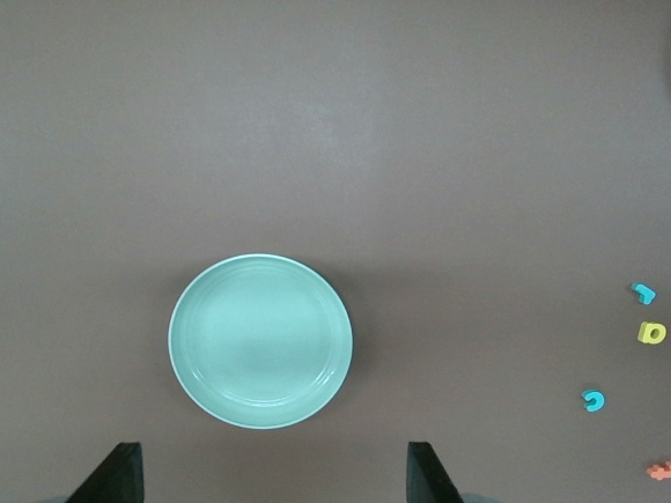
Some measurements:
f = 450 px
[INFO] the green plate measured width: 0.197 metres.
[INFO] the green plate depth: 0.497 metres.
